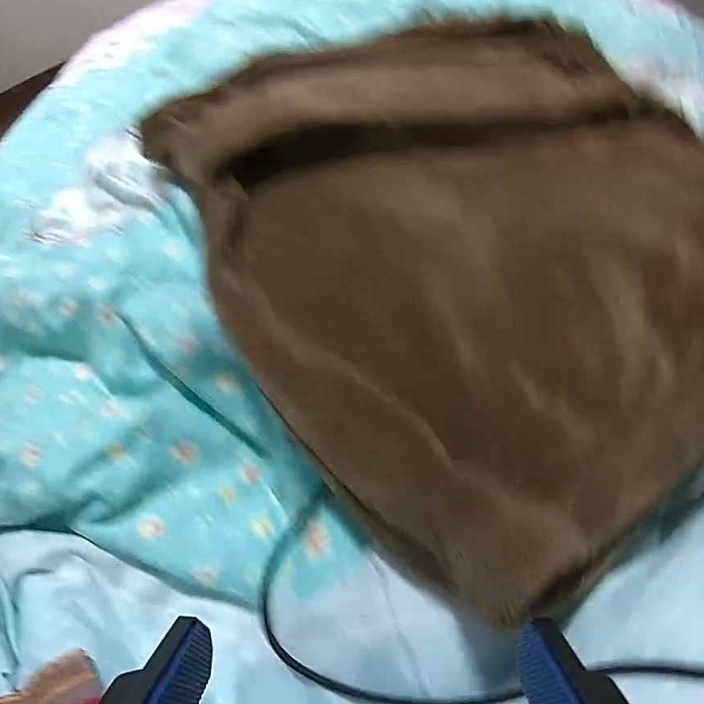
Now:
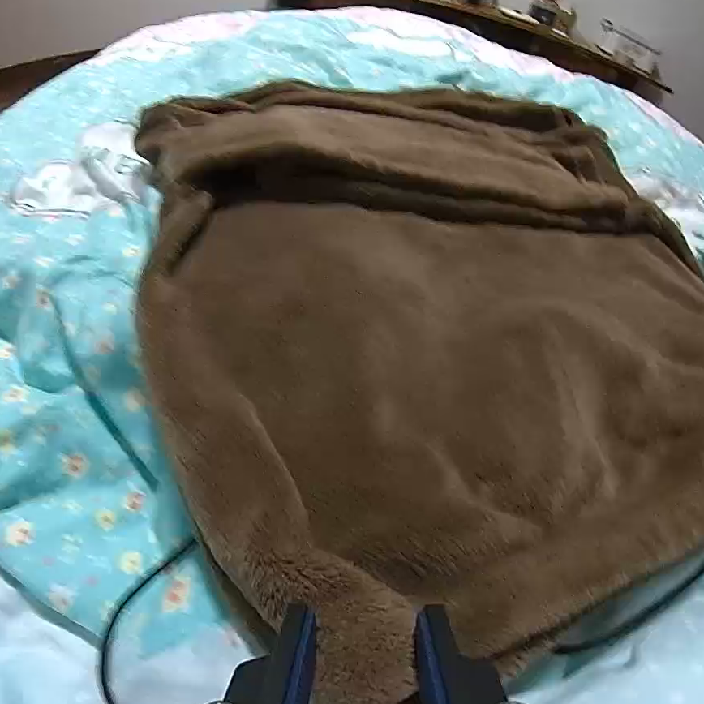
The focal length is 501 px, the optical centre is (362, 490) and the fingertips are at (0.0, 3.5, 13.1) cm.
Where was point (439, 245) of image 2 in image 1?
[462, 177]
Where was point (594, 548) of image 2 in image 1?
[665, 433]
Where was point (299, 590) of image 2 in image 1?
[446, 510]
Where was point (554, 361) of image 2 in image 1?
[594, 267]
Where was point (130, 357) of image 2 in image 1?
[215, 345]
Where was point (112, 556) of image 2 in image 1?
[243, 525]
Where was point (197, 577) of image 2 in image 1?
[334, 523]
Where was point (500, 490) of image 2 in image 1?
[575, 396]
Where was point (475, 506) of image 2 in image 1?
[560, 414]
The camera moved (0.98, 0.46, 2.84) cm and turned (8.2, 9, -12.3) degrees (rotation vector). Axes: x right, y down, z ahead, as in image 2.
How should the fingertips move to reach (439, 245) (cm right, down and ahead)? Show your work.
Match in image 1: (462, 177)
Lens distortion: too large to triangulate
Estimated depth ~ 29.5 cm
Right of the camera ~ 5.0 cm
Down from the camera ~ -15.9 cm
From the fingertips = (right, down, depth) - fingertips = (5.0, -15.9, 29.5) - (0.0, 3.5, 13.1) = (5.0, -19.4, 16.4) cm
Would closing now pinch that exact spot? no
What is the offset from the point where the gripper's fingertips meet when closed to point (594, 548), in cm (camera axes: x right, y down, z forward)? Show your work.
Match in image 1: (665, 433)
Lens distortion: too large to triangulate
Estimated depth ~ 17.5 cm
Right of the camera ~ 8.8 cm
Down from the camera ~ 2.2 cm
From the fingertips = (right, down, depth) - fingertips = (8.8, 2.2, 17.5) - (0.0, 3.5, 13.1) = (8.8, -1.3, 4.4) cm
Would closing now pinch that exact spot? no
